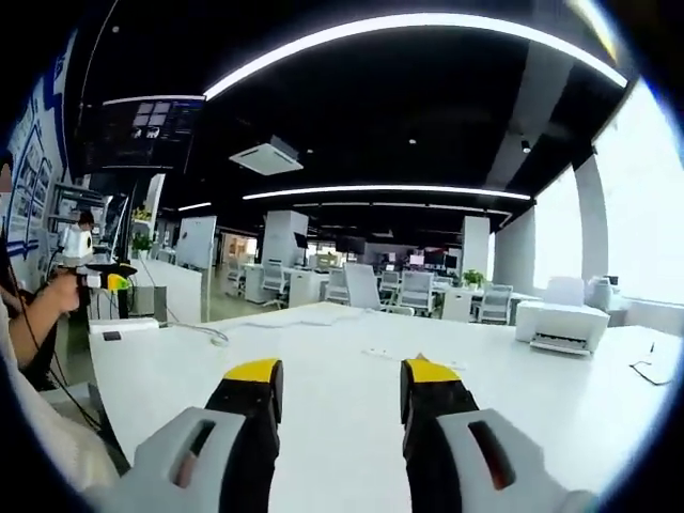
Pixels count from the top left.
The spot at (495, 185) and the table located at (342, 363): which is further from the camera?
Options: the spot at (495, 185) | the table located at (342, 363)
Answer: the spot at (495, 185)
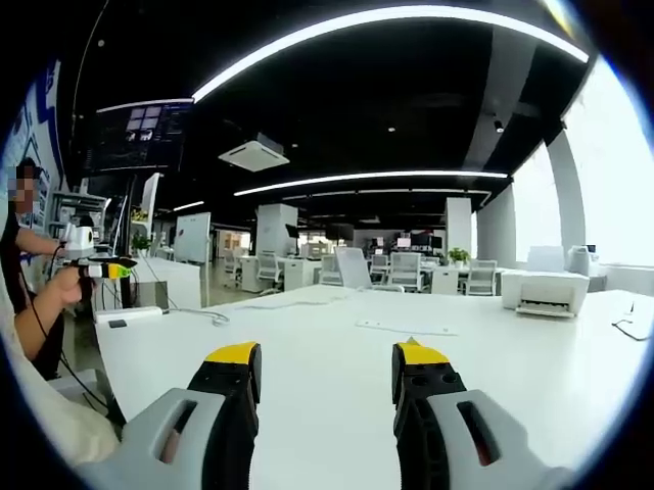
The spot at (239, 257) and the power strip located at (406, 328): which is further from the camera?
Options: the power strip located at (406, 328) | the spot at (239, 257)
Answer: the spot at (239, 257)
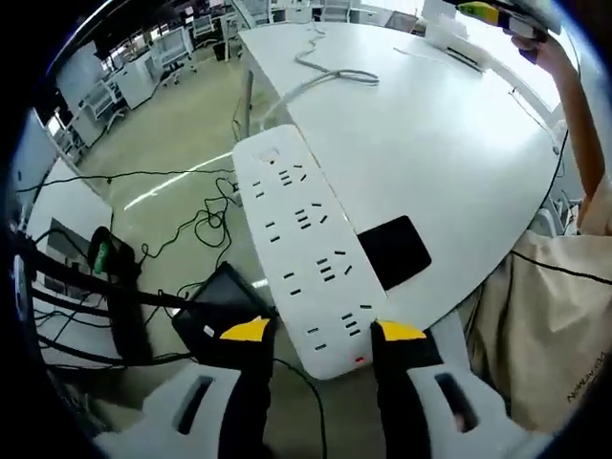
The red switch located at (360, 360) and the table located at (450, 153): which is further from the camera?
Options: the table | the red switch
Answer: the table
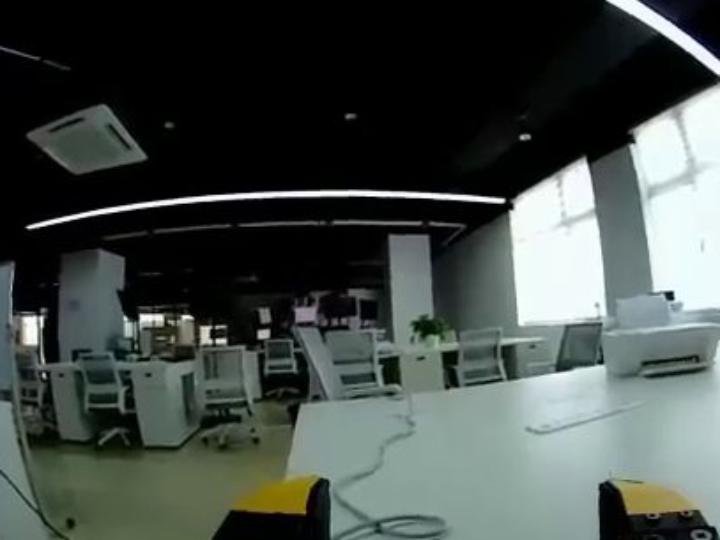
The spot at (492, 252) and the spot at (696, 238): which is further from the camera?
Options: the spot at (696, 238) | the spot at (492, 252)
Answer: the spot at (492, 252)
